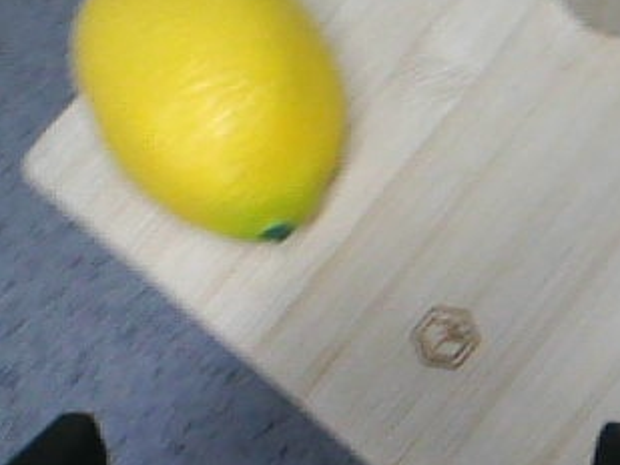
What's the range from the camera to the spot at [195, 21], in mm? It's roughly 240 mm from the lens.
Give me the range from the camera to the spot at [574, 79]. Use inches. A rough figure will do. Maybe 11 in.
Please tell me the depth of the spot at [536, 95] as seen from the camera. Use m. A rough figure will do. Looks like 0.28 m.
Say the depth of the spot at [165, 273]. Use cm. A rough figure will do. I'd say 29 cm.
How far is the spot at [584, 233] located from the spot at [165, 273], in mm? My estimate is 120 mm.
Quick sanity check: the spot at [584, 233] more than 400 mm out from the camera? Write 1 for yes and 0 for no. 0
